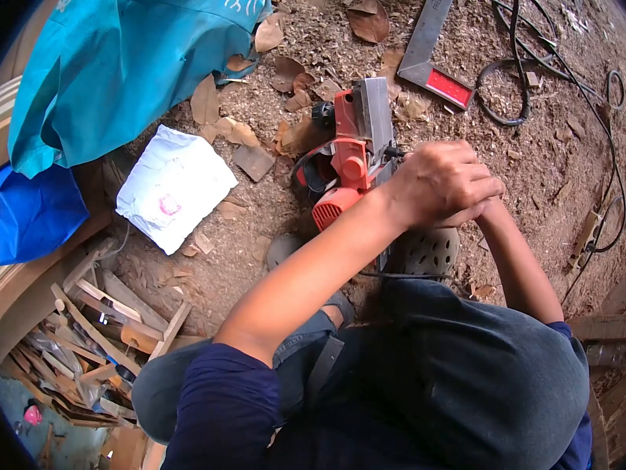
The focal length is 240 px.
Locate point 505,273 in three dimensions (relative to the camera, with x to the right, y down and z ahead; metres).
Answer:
(0.279, 0.057, 0.267)

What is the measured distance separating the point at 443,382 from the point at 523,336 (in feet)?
0.24

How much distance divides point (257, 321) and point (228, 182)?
283 mm

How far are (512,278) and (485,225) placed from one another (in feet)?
0.30

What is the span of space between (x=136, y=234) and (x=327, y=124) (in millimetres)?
668

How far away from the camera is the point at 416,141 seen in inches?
13.24

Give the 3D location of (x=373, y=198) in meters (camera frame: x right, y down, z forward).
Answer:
(0.066, -0.040, 0.258)

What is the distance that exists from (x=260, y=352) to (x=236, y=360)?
0.145ft

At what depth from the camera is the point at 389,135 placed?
301 mm

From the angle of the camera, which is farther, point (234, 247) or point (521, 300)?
point (234, 247)

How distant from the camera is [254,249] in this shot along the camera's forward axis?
1.721ft

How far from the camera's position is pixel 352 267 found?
0.26 meters

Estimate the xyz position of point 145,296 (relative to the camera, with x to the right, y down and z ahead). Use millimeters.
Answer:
(-678, 245, 778)

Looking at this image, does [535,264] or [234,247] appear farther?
[234,247]

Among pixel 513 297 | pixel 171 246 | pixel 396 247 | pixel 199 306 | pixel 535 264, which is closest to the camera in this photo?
pixel 535 264

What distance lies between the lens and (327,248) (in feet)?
0.84

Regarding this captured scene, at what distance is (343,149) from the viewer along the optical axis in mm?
279

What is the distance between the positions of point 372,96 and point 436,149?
0.311ft

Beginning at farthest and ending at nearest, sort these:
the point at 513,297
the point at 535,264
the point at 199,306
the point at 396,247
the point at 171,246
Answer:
1. the point at 199,306
2. the point at 171,246
3. the point at 396,247
4. the point at 513,297
5. the point at 535,264

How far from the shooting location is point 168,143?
0.39m

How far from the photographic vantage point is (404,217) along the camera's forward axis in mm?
244

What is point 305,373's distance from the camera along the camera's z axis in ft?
1.14

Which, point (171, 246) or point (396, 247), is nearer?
point (396, 247)
